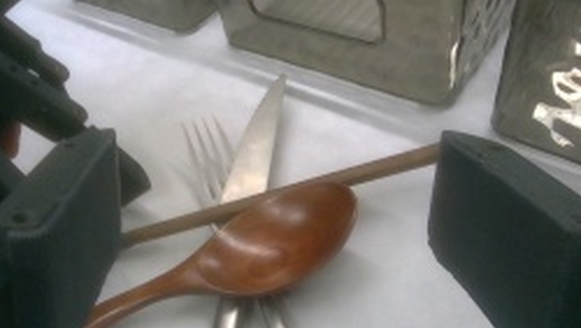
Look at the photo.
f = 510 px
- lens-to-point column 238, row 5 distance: 11.5 in
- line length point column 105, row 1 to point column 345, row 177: 10.4 in
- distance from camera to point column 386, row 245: 8.5 in
